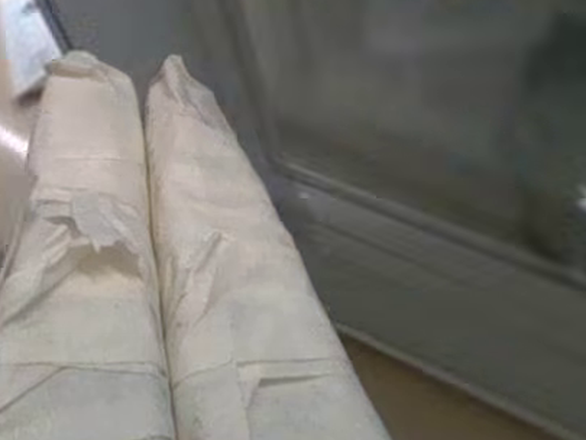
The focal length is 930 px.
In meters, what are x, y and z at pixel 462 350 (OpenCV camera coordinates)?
(0.065, 0.053, 0.414)

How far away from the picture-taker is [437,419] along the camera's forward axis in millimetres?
402

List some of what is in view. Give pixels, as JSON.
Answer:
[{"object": "dark glass", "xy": [575, 75]}]

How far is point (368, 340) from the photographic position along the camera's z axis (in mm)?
424

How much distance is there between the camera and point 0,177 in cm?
50.8

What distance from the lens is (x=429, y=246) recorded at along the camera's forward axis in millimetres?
440

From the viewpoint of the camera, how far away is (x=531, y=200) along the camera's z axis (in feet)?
1.342

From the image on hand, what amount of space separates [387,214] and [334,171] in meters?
0.030

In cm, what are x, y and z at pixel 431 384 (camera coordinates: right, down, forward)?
(5.3, 6.6, 40.9)

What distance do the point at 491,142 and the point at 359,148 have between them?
2.38 inches

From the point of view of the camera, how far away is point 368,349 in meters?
0.423

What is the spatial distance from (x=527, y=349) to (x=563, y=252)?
0.042 m

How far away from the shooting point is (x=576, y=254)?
416mm

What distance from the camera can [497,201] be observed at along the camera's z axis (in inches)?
16.47
